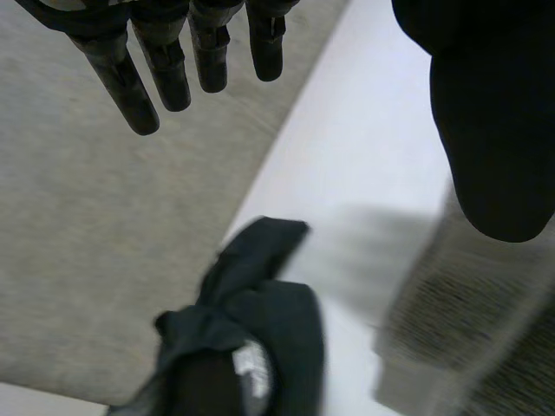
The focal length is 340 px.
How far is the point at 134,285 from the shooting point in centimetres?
58.5

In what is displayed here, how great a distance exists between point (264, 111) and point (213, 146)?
4.72 inches

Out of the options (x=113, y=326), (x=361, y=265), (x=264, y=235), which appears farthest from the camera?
(x=113, y=326)

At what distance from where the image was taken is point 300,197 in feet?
1.43

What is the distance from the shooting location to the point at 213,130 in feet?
1.99

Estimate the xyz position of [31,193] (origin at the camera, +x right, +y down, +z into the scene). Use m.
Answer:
(-0.373, -0.026, 0.510)

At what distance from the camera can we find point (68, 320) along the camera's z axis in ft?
1.81

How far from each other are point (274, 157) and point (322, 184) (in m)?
0.22

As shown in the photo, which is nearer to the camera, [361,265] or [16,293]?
[361,265]

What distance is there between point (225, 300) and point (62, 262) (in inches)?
13.45

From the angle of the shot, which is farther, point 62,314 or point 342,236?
point 62,314

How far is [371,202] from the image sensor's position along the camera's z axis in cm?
30.8

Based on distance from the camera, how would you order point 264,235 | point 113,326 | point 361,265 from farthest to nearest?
point 113,326 → point 264,235 → point 361,265

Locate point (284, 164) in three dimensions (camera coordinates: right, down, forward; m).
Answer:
(0.010, -0.075, 0.547)

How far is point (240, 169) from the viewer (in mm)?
634

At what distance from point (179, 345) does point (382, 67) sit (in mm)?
387

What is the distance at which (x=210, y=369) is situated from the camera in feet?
1.01

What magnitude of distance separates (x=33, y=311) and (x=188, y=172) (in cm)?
32.7

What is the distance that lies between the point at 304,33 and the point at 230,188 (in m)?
0.33

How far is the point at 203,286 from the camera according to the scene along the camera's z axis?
1.321ft

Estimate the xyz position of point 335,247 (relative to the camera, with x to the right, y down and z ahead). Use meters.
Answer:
(0.053, 0.034, 0.321)

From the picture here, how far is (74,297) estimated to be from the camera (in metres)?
0.55
